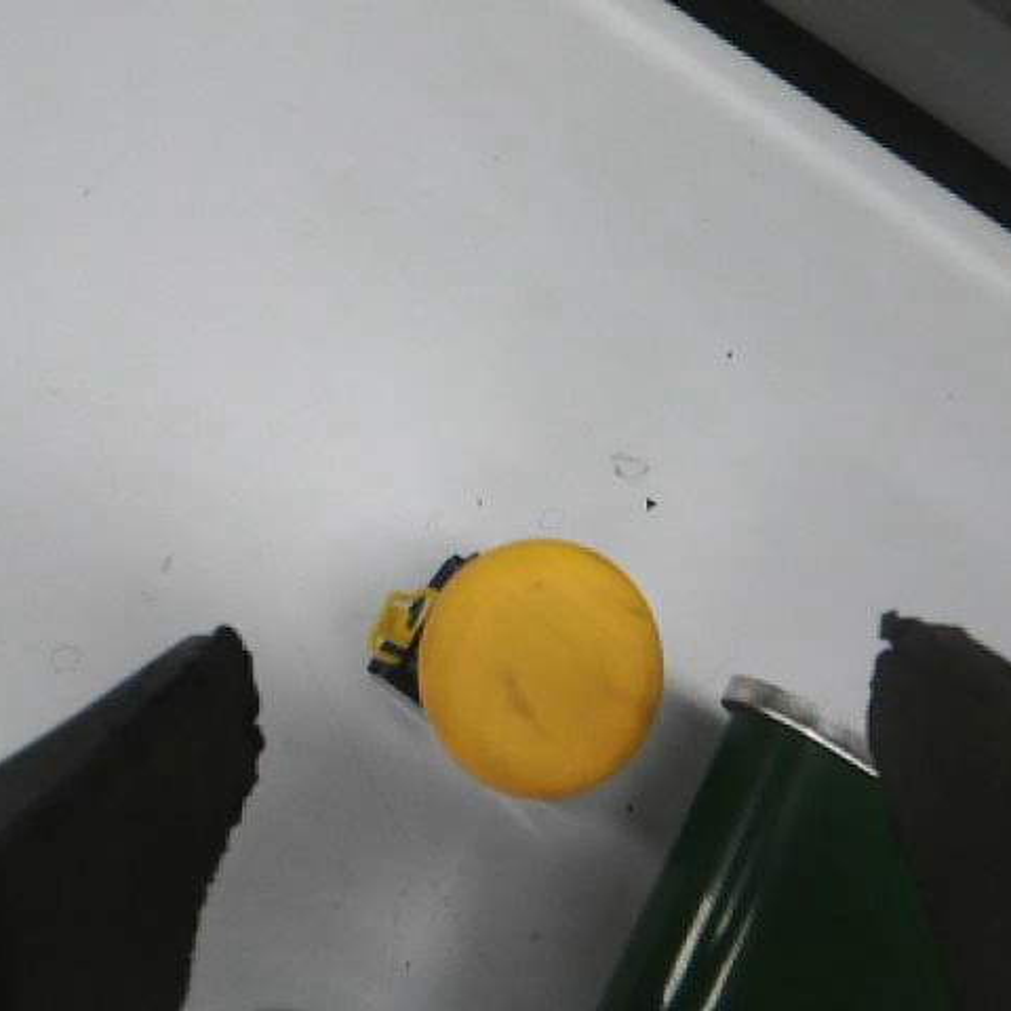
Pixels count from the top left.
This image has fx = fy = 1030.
Measured across, the yellow button comes to 38 mm.
